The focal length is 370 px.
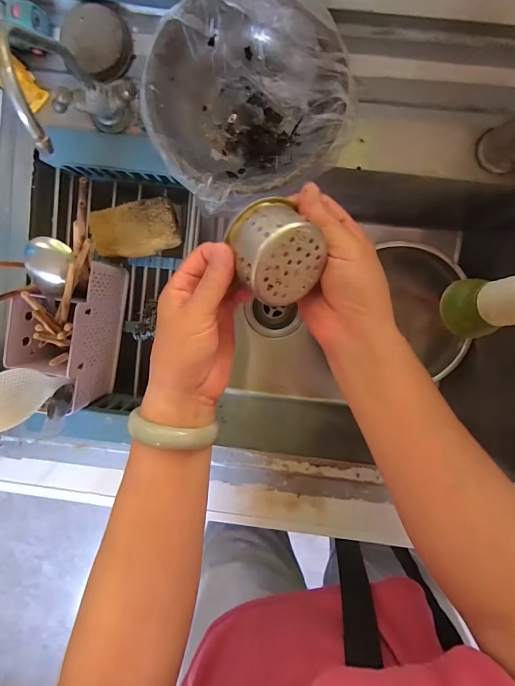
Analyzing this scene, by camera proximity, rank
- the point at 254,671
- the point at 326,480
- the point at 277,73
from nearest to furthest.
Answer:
the point at 254,671 → the point at 277,73 → the point at 326,480

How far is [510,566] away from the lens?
264 mm

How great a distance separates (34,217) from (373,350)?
1.420 feet

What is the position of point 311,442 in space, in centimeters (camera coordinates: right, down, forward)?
(8.7, 15.9, 60.6)

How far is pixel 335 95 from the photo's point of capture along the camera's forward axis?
35.9 cm

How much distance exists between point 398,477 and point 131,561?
20.6 centimetres

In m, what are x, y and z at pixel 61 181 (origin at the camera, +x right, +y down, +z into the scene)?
(-0.254, -0.210, 0.462)

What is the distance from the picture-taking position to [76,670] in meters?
0.26

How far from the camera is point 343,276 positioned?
10.47 inches

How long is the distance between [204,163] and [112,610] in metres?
0.40

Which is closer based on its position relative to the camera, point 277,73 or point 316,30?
point 316,30

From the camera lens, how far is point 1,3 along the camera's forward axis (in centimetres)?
36.7

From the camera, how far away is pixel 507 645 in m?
0.27

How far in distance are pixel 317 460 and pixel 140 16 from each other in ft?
1.86

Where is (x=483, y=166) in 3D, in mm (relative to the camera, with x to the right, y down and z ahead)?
(255, -200, 412)

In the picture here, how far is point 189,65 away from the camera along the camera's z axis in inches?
15.41

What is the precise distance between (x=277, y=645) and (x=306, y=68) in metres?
0.58

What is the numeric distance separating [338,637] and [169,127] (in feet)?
1.72

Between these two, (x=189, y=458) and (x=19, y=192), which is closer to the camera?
(x=189, y=458)

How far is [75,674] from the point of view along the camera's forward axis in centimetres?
25.8

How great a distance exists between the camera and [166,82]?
0.37m

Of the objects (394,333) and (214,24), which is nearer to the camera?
(394,333)

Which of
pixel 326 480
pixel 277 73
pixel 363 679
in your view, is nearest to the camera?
pixel 363 679
